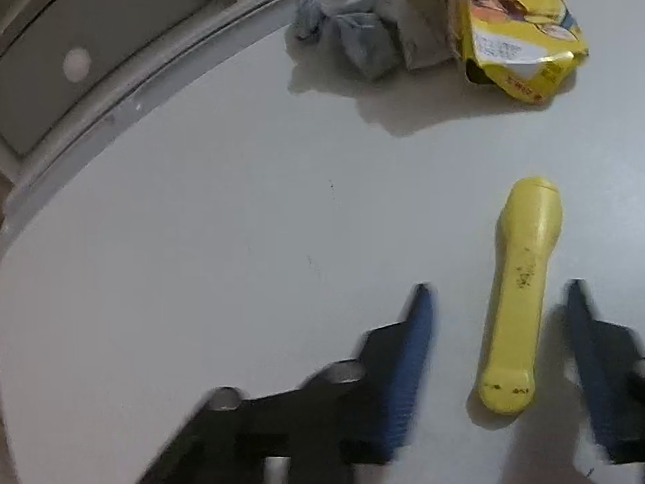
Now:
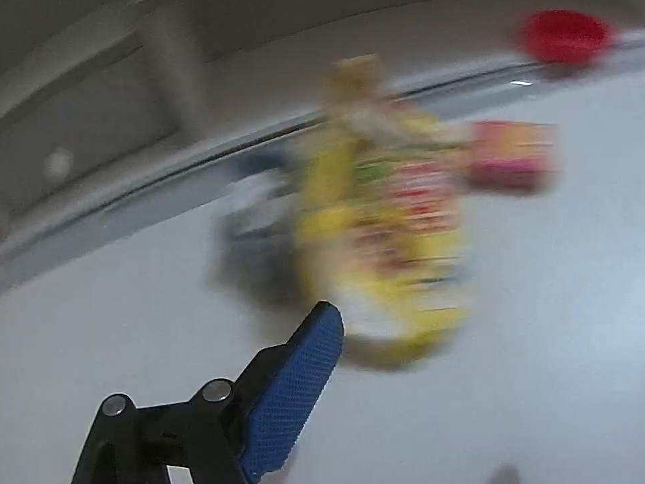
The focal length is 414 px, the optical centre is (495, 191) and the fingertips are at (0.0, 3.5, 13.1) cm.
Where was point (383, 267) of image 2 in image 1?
[505, 14]
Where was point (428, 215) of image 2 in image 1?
out of view
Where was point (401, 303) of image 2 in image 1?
[532, 33]
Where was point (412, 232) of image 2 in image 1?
out of view
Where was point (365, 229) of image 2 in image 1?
out of view
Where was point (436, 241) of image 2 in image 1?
out of view
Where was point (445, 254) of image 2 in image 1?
[554, 8]
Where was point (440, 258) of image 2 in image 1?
[546, 11]
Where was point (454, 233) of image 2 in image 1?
out of view
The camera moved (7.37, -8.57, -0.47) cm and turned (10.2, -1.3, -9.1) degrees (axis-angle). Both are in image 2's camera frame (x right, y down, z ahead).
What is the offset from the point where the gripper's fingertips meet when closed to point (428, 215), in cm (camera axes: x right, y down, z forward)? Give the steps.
In image 1: out of view, so can't triangulate
Depth ~ 22.8 cm
Right of the camera = (x - centre x) * depth / focal length = (428 - 495) * 22.8 / 414 = -3.7 cm
Down from the camera = (y - centre y) * depth / focal length = (215 - 191) * 22.8 / 414 = 1.3 cm
From the fingertips = (right, down, depth) - fingertips = (-3.7, 1.3, 22.8) - (0.0, 3.5, 13.1) = (-3.7, -2.2, 9.7) cm
Between the fingers? no
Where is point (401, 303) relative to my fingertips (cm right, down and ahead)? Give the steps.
In image 1: (532, 33)
Lens distortion: small
With the camera's turn undone = (532, 33) rotated by (-10.2, 1.3, 9.1) degrees = (557, 120)
Disparity in y = 120 - 303 = -183 px
Pixels from centre = 120 - 191 = -71 px
Depth = (focal length * move down - pixels from centre * move ahead) / disparity = (414 * (-8.57) - (-71) * (-0.47)) / (-183) = (-3547.98 - 33.37) / (-183) = -3581.35 / (-183) = 19.6 cm
Right of the camera ~ -4.6 cm
Down from the camera ~ 5.5 cm
From the fingertips = (right, down, depth) - fingertips = (-4.6, 5.5, 19.6) - (0.0, 3.5, 13.1) = (-4.6, 2.0, 6.5) cm
Between the fingers? no
